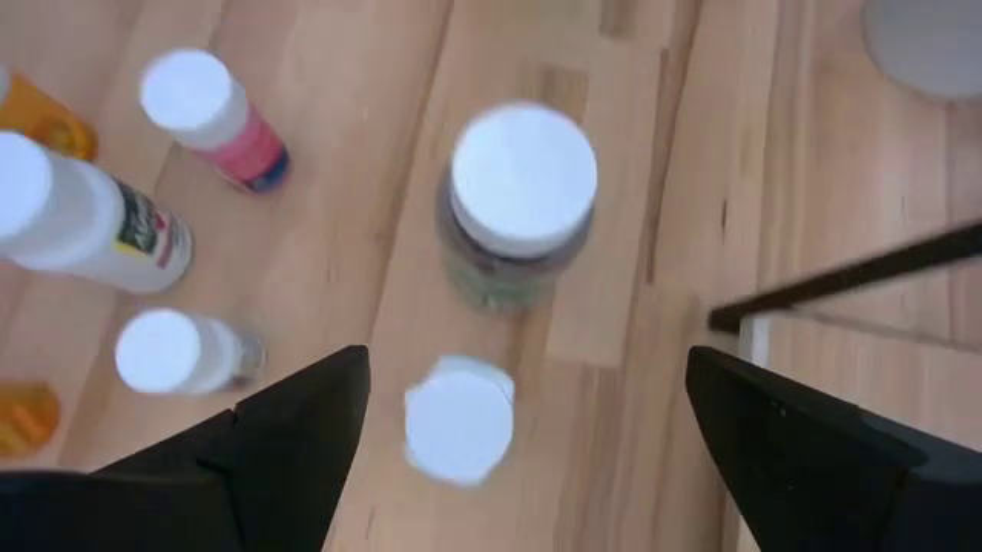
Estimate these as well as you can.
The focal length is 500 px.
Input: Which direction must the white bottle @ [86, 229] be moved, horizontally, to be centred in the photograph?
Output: Right.
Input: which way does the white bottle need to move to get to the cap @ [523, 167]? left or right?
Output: Right.
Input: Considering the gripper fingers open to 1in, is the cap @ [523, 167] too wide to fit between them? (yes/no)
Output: Yes.
